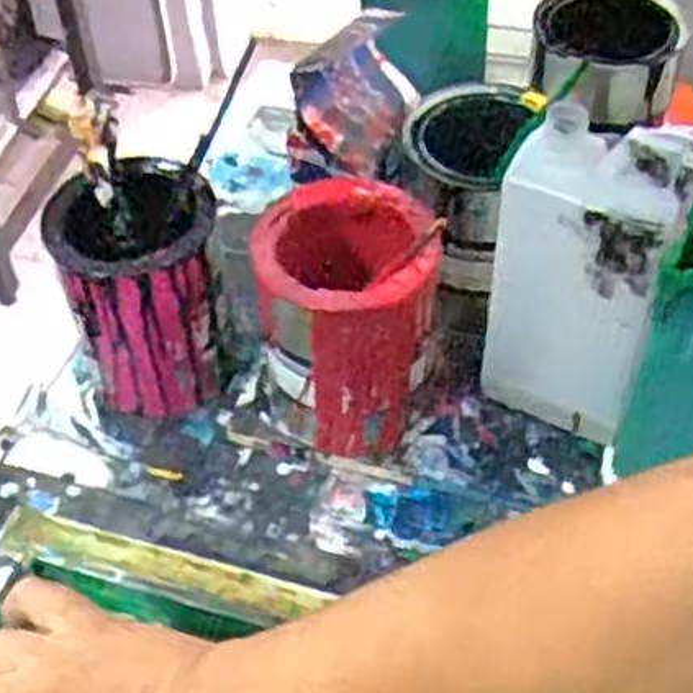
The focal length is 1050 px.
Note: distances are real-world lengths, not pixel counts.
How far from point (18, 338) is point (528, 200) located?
1.621m

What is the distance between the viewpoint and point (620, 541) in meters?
0.372

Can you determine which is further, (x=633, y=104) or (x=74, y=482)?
(x=633, y=104)

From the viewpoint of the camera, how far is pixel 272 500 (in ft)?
2.259

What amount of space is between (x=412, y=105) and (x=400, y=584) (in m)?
0.378

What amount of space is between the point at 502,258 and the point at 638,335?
9.1 cm

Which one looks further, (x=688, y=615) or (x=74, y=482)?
(x=74, y=482)

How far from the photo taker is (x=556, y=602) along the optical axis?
0.385 m

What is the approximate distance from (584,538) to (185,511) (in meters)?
0.357

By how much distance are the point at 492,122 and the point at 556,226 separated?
0.513ft

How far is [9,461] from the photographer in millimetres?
712

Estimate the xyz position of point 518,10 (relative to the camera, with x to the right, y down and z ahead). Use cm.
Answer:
(44.6, -87.0, 270.1)

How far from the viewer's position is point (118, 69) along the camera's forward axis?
7.274 feet

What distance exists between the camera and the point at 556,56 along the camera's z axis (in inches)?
29.62

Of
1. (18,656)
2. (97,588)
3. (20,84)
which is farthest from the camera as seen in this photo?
(20,84)

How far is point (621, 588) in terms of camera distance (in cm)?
36.6

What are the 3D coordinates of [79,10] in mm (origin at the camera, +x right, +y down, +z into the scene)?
(-541, -682, 2115)

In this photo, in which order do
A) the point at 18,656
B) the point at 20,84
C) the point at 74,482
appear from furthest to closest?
the point at 20,84
the point at 74,482
the point at 18,656

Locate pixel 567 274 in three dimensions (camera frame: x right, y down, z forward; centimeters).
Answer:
(12.4, -4.1, 59.0)

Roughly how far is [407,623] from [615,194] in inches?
10.40

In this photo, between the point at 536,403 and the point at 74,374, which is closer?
the point at 536,403

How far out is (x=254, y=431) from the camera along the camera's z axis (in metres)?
0.709

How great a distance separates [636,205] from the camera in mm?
560
